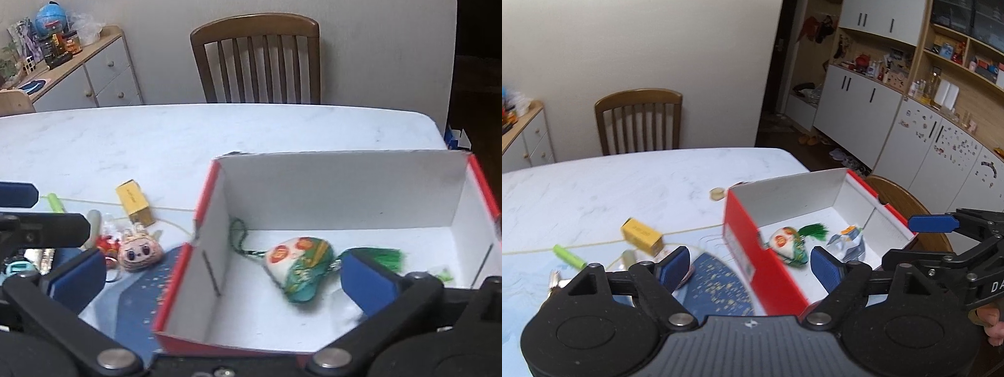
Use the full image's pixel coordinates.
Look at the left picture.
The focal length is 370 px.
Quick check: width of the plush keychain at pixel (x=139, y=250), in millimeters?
Something like 52 millimeters.
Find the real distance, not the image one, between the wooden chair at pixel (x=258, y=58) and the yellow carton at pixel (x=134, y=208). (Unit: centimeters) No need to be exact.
My estimate is 97 centimeters.
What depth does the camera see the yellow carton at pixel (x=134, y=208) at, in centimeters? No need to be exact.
47 centimeters.
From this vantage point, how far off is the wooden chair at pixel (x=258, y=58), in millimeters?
Approximately 1295 millimeters.
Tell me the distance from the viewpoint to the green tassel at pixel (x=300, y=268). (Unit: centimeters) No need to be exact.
Close to 34 centimeters.
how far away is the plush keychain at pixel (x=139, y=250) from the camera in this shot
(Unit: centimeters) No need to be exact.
41 centimeters, roughly.
